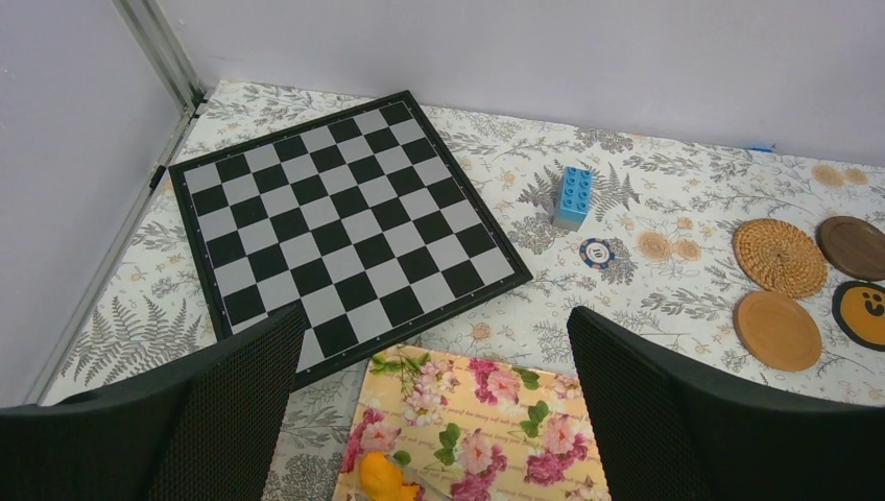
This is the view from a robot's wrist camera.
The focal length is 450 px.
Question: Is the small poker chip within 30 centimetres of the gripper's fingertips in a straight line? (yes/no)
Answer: no

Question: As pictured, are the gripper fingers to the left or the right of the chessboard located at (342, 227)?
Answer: right

